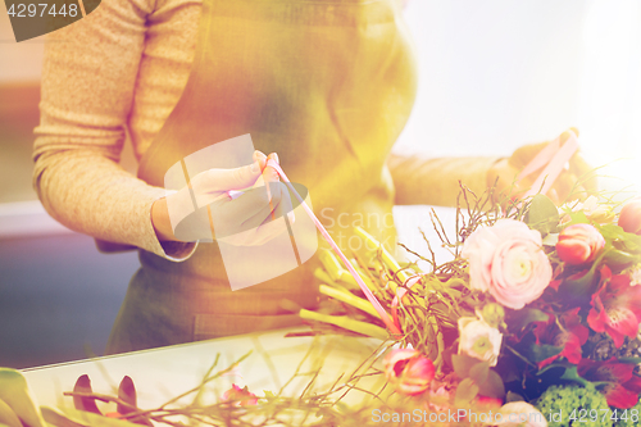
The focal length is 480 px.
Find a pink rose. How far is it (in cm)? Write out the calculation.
Location: (508, 262)
Endpoints: (476, 230), (540, 295)
Size in pixels = √((540 − 476)² + (295 − 230)²) = 91 px
Actual size ≈ 8.0 cm
Distance = focal length × actual size ÷ size in pixels = 480 × 8.0 ÷ 91 = 42.2 cm
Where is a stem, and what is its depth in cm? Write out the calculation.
Location: (346, 323)
Endpoints: (300, 312), (389, 335)
Size in pixels = √((389 − 300)² + (335 − 312)²) = 92 px
Actual size ≈ 11.8 cm
Distance = focal length × actual size ÷ size in pixels = 480 × 11.8 ÷ 92 = 61.6 cm
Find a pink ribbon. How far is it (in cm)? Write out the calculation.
Location: (339, 253)
Endpoints: (271, 159), (398, 334)
Size in pixels = √((398 − 271)² + (334 − 159)²) = 216 px
Actual size ≈ 25.2 cm
Distance = focal length × actual size ÷ size in pixels = 480 × 25.2 ÷ 216 = 56.0 cm
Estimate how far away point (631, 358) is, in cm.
45.6
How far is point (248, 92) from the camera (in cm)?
67.4
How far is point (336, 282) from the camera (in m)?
0.674
